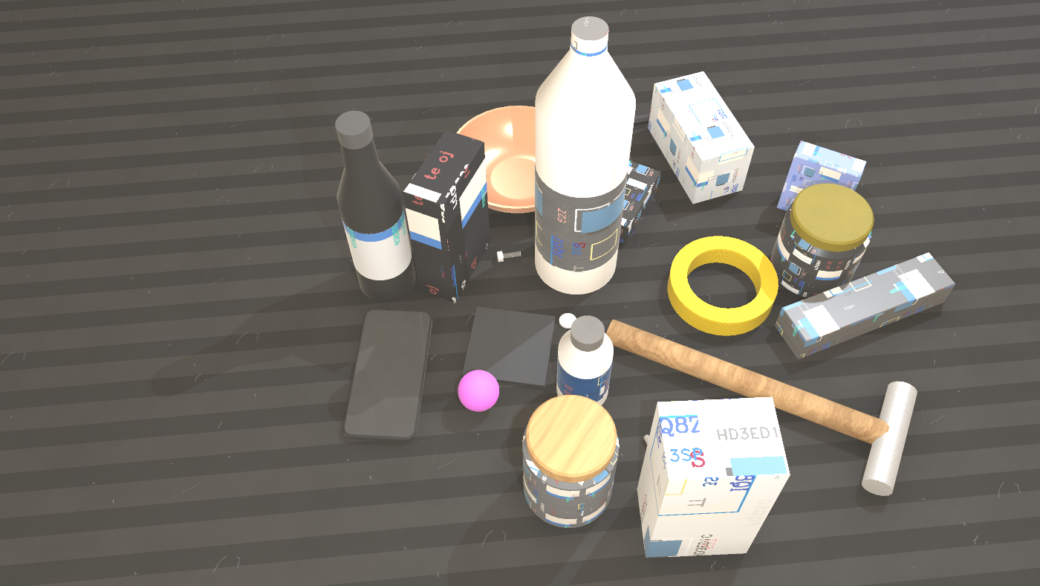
the bottle at (585,360) distance from lens: 32.2 inches
the tile at (510,346) depth: 36.3 inches
the point at (463,118)–the bottle at (585,360) distance: 16.7 inches
viewer distance to the box at (449,215): 33.6 inches
the tile at (510,346) to the box at (449,215) straight line: 6.1 inches
